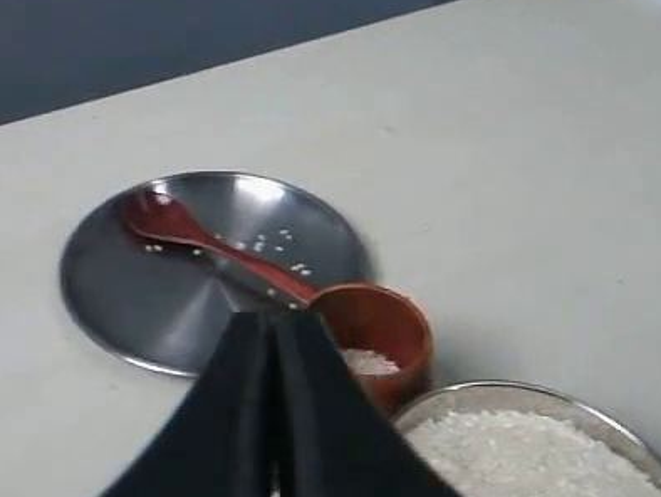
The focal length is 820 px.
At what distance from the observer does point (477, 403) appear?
42.1cm

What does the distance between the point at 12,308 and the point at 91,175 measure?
0.493ft

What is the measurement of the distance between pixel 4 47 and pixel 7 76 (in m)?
0.04

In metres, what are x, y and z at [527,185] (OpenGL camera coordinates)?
(0.156, 0.051, -0.673)

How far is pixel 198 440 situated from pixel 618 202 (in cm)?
62.8

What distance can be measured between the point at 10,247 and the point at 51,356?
0.363ft

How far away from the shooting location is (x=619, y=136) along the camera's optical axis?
742mm

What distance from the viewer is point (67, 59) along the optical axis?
3.001 ft

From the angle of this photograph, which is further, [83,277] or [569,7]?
[569,7]

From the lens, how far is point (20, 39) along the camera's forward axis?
867 millimetres

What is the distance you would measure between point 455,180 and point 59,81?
1.658 ft

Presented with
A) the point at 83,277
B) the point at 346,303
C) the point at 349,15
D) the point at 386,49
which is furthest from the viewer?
the point at 349,15

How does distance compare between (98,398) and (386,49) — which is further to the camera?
(386,49)

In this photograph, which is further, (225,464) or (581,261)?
(581,261)

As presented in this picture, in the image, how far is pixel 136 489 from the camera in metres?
0.07

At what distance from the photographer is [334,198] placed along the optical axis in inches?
25.14

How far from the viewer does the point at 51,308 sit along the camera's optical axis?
52.4 cm

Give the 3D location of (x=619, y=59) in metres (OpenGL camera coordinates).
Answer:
(0.297, 0.195, -0.864)

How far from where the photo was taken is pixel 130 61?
0.97m

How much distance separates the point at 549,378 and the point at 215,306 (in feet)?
0.68

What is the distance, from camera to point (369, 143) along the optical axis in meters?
0.70

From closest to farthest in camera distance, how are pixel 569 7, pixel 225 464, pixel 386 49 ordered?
1. pixel 225 464
2. pixel 386 49
3. pixel 569 7

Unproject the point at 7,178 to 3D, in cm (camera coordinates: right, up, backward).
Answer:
(-25.1, 5.3, -62.4)
